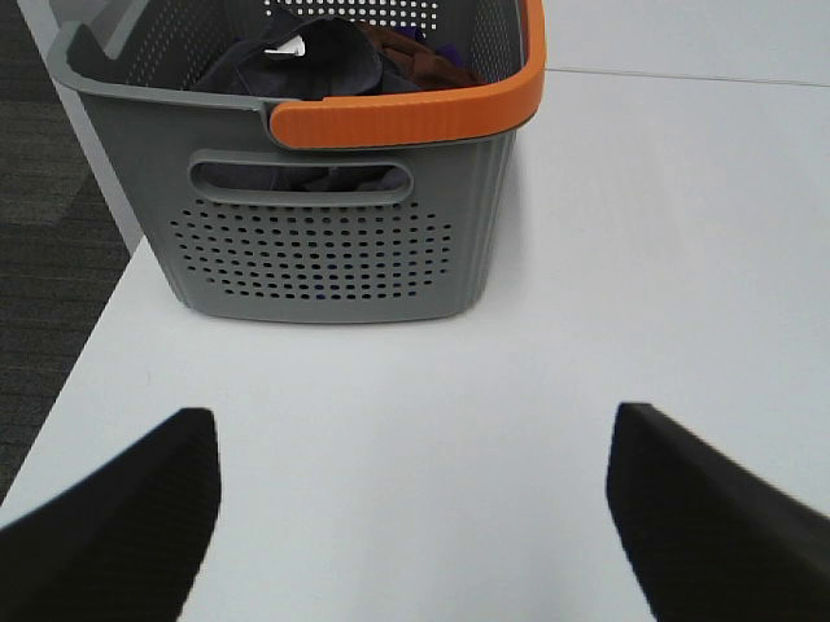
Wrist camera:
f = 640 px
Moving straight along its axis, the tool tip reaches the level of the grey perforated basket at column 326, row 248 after 27.1 centimeters.
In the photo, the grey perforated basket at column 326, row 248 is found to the left of the gripper.
